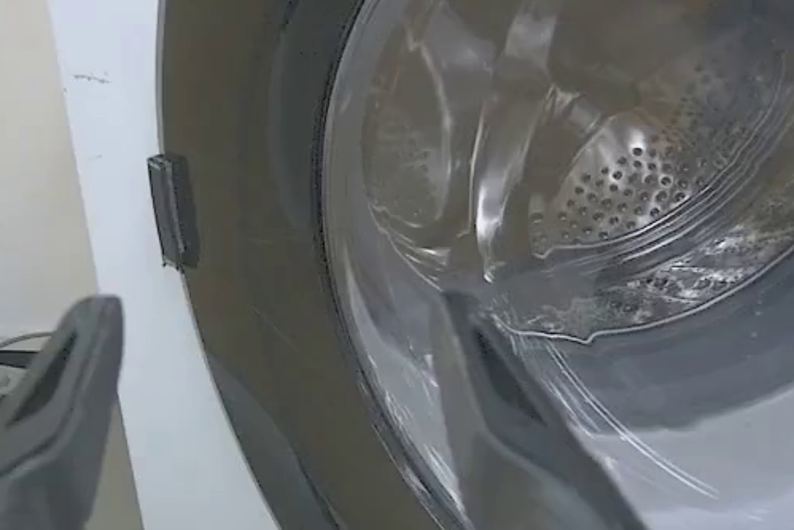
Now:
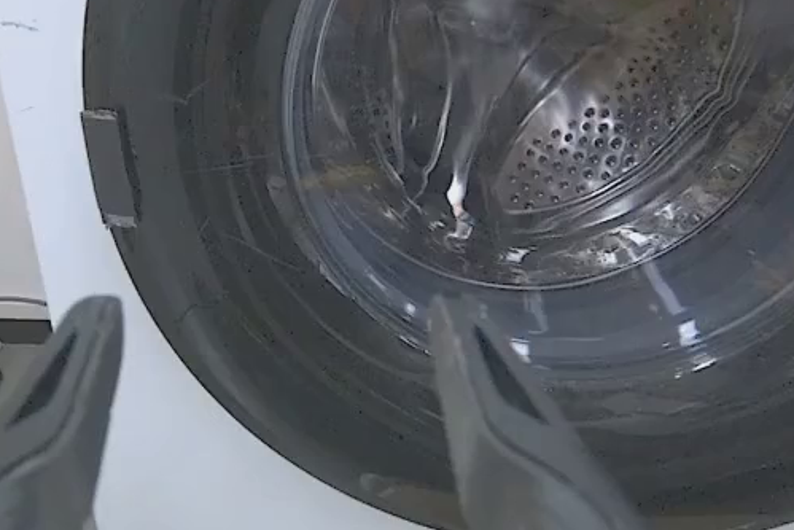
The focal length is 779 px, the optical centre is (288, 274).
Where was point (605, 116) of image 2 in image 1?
[653, 154]
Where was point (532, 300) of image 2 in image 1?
[585, 339]
